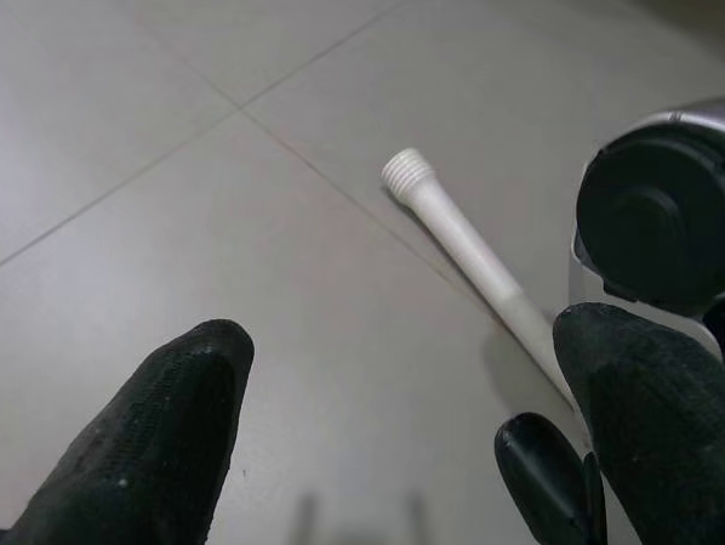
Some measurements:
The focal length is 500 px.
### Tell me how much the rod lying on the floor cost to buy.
I can't tell its price from the photo.

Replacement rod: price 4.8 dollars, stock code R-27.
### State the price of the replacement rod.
4.8 dollars

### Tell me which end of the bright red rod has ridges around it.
The rod is white, not red, and its ridged end is the upper-left one.

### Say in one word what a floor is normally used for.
Walking

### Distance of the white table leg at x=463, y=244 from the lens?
56.1 cm

